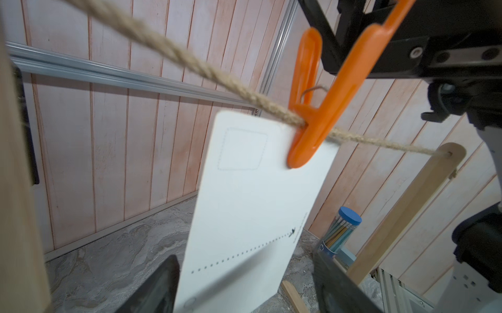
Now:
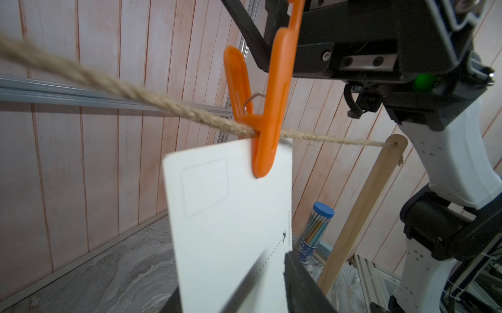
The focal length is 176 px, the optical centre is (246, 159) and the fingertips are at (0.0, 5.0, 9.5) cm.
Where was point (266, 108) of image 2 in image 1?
[325, 103]
